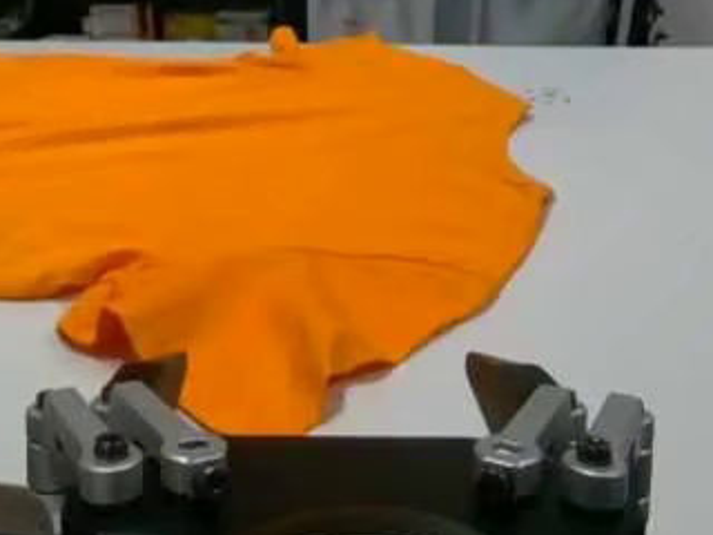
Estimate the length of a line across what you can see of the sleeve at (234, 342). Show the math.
Actual size ≈ 15.8 cm
Endpoints: (72, 342), (422, 342)
Size in the image = 422 - 72 = 350 px
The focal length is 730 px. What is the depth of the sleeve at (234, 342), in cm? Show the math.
Distance = focal length · actual size / size in the image = 730 · 15.8 / 350 = 33.0 cm
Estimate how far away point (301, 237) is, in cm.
41.2
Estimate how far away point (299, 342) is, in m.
0.32
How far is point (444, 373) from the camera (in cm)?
31.0
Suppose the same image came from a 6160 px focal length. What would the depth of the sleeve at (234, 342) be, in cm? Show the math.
Distance = focal length · actual size / size in the image = 6160 · 15.8 / 350 = 278.1 cm
